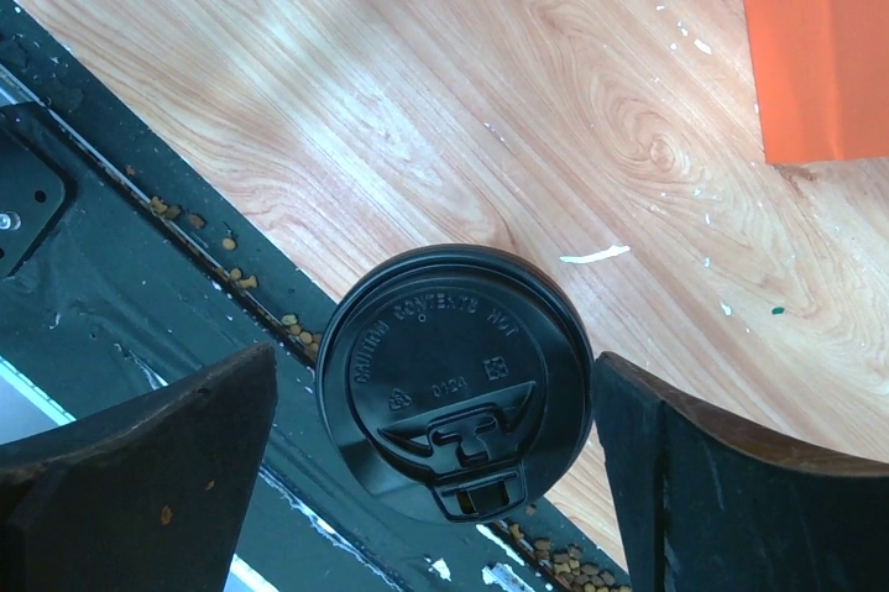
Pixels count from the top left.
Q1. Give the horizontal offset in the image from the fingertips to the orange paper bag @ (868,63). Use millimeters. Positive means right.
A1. 142

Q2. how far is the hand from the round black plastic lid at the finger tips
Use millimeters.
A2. 7

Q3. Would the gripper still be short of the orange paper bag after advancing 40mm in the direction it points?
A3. Yes

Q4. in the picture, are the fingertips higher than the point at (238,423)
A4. Yes

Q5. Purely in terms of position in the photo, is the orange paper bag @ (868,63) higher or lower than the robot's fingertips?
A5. Higher

